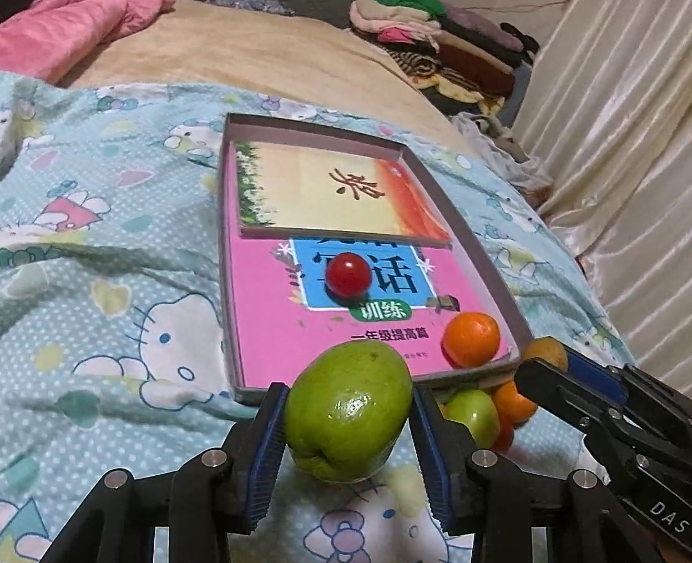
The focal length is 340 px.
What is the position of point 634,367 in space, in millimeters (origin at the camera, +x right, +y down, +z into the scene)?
(171, 47, 145)

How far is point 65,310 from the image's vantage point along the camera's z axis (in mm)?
156

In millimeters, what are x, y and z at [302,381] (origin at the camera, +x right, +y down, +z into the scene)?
(-14, 33, 109)

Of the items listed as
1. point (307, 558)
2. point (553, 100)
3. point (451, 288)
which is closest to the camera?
point (307, 558)

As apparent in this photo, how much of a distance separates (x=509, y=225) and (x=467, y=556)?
0.418m

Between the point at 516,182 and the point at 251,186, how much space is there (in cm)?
127.8

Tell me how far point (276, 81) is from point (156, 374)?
53.1cm

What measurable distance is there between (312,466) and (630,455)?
0.383 ft

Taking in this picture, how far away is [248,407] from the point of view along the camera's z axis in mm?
154

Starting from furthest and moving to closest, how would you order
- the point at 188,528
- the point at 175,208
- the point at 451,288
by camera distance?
the point at 451,288, the point at 175,208, the point at 188,528

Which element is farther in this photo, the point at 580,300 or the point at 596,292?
the point at 596,292

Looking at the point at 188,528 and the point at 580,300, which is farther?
the point at 580,300

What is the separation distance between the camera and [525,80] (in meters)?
1.442

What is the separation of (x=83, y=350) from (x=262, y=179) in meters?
0.203

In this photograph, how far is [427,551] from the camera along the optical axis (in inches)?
5.75

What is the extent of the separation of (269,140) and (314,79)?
35.7 cm

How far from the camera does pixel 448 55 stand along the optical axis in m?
1.373

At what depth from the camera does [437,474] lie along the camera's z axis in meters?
0.073

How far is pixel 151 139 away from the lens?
0.916 feet

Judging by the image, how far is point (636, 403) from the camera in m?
0.125

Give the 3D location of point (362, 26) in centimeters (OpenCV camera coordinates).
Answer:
(7.4, -132.0, 141.1)

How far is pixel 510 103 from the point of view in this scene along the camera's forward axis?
5.057 feet

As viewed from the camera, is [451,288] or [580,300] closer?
[451,288]
